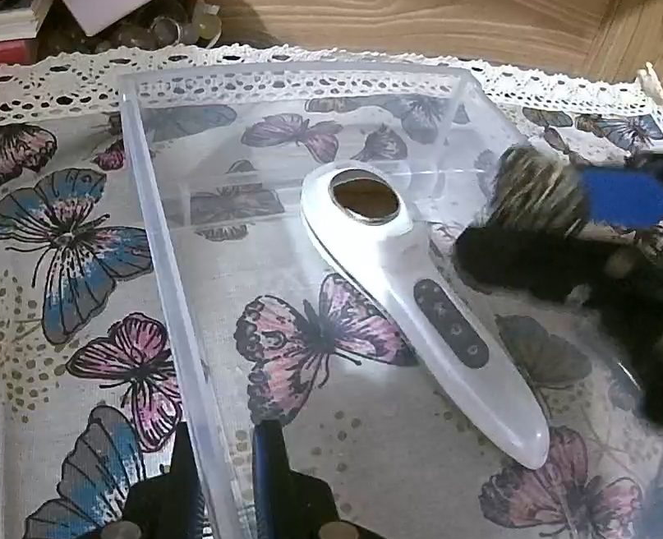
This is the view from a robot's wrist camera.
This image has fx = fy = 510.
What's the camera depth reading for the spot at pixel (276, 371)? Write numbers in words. Seven inches.
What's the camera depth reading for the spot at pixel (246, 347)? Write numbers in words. Eight inches.
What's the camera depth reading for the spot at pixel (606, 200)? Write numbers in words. Six inches.
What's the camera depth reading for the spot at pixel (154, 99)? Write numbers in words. Seven inches.
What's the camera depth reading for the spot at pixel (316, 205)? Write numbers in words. Eight inches.
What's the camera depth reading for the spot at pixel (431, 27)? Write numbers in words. Sixteen inches.
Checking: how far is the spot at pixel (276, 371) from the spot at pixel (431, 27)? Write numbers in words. Fourteen inches.
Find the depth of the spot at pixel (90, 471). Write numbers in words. Six inches.
